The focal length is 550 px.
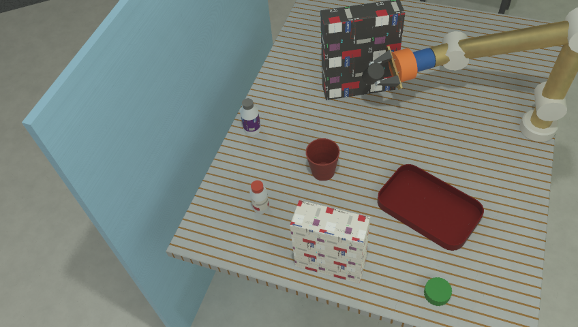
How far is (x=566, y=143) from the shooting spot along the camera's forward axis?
2456mm

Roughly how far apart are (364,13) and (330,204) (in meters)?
0.488

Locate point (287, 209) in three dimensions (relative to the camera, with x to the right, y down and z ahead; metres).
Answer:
(-0.004, 0.116, 1.385)

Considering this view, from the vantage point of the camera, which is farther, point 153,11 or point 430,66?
point 430,66

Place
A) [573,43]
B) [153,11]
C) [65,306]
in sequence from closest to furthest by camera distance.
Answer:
1. [573,43]
2. [153,11]
3. [65,306]

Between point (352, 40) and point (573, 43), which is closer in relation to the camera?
point (573, 43)

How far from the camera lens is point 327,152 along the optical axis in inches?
56.26

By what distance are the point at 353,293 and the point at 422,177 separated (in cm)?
36.4

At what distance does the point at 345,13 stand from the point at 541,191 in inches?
25.95

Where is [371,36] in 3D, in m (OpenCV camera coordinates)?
(0.212, -0.328, 1.423)

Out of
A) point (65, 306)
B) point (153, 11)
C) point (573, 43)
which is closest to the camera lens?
point (573, 43)

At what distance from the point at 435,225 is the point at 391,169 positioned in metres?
0.193

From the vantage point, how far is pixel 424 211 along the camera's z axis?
4.435ft

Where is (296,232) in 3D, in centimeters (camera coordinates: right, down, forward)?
(1.6, 14.5, 115.2)

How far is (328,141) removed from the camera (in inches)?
55.12

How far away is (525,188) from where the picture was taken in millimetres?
1375

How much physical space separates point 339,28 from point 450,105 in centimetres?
40.8

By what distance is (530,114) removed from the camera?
1.469 meters

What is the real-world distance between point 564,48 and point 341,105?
0.585m

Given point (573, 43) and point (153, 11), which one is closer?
point (573, 43)

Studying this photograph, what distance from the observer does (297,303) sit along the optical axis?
2.101 meters

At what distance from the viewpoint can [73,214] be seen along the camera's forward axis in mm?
2410

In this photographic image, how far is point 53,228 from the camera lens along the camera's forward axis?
7.787 feet
